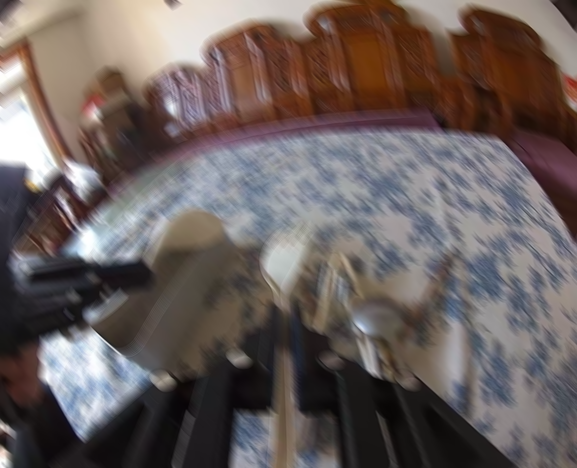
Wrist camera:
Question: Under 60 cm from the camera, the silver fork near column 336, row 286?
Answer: yes

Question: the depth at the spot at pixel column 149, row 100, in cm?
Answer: 157

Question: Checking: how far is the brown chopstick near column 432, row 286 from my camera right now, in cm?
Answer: 21

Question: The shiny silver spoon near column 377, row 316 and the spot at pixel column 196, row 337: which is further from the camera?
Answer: spot at pixel column 196, row 337

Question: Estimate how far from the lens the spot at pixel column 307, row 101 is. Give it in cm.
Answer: 117

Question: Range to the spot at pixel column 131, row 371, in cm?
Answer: 21

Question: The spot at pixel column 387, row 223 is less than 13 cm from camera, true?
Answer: no

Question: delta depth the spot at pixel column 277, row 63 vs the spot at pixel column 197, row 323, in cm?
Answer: 87

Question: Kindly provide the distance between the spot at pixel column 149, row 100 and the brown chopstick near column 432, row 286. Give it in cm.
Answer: 221

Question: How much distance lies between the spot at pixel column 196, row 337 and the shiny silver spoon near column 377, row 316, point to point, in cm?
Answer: 19

